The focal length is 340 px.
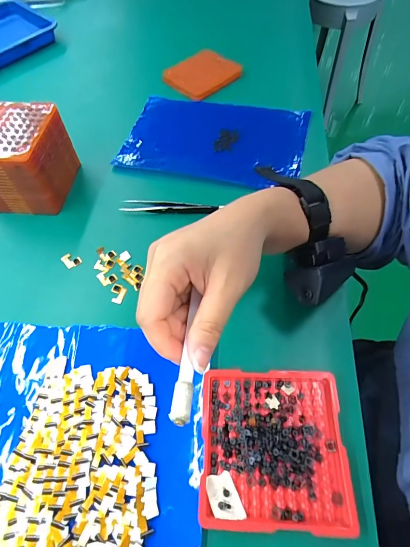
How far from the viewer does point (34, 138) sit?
0.322 m

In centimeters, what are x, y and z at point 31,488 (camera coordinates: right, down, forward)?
(-12.4, 15.3, 24.0)

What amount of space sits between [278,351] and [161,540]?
0.503 feet

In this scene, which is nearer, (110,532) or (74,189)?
(110,532)

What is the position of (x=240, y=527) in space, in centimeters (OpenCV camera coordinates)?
(2.3, 16.3, 21.9)

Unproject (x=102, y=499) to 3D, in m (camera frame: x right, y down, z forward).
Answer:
(-0.071, 0.156, 0.233)

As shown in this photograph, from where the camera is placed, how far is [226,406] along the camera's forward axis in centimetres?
26.2

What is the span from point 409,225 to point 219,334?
8.09 inches

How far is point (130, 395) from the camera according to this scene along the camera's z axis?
10.58 inches

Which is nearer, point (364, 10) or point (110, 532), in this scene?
point (110, 532)

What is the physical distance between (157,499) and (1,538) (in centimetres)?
10.7

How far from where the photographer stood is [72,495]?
23.6cm

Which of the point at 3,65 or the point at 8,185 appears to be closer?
the point at 8,185

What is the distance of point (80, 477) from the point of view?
242 mm

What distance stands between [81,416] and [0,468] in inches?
2.59

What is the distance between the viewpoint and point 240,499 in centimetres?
23.1

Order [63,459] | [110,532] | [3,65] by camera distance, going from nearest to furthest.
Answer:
[110,532], [63,459], [3,65]

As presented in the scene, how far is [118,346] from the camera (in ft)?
0.953

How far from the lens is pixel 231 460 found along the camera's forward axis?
0.796 feet

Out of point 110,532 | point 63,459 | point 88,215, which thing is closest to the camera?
point 110,532

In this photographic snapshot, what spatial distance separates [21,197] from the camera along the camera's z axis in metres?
0.350

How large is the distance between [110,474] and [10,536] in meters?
0.073

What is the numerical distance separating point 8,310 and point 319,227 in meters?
0.288
